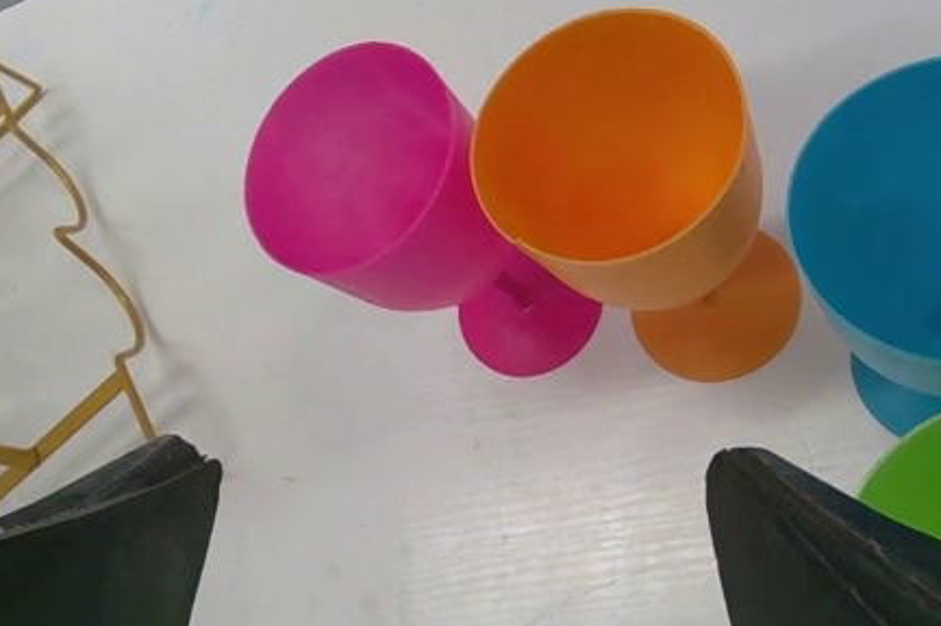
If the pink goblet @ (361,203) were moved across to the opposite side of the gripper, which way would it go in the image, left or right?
right

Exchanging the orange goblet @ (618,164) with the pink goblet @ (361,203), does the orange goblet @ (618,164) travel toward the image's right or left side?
left

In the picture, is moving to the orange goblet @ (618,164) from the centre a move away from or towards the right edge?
towards

